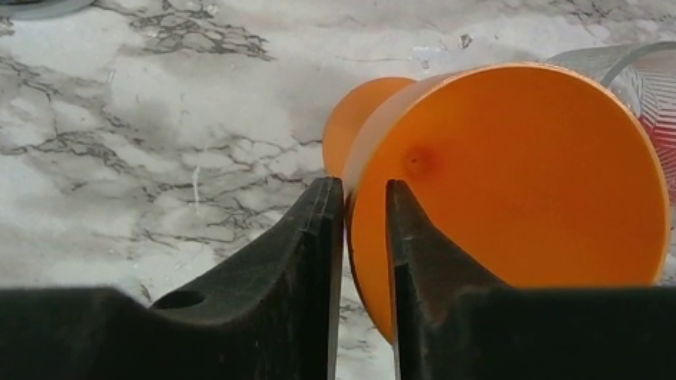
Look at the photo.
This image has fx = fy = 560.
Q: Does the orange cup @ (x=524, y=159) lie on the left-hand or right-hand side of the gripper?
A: right
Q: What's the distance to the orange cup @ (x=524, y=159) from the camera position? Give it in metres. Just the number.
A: 0.185
